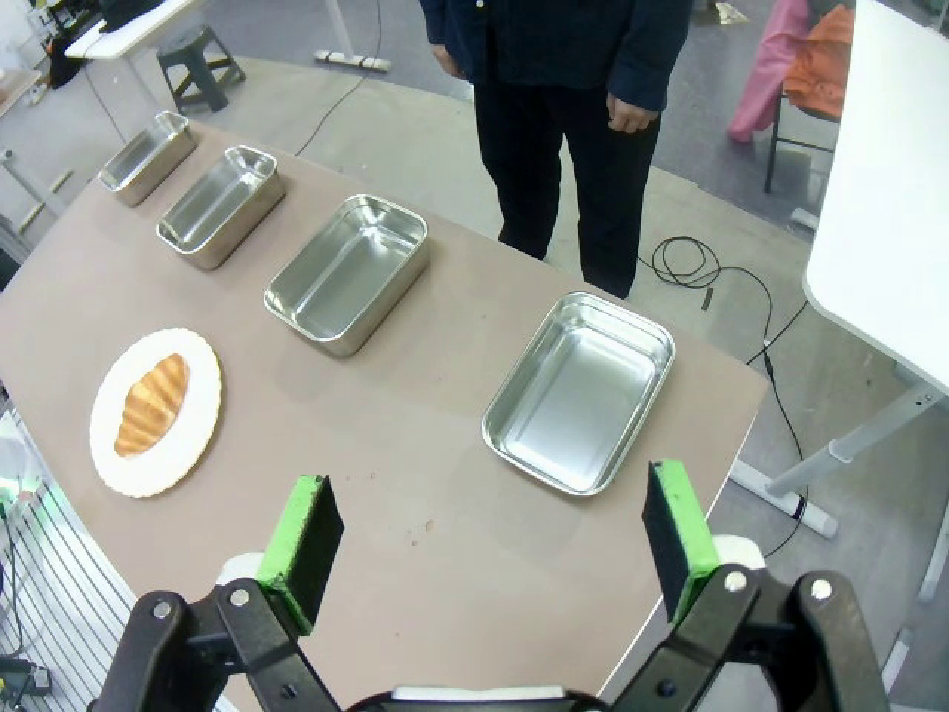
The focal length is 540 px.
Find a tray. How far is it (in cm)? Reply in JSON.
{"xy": [579, 390], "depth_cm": 53.3}
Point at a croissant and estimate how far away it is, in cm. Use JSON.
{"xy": [153, 405], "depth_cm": 55.3}
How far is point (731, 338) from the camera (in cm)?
146.7
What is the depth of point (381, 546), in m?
0.49
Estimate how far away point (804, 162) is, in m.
1.72
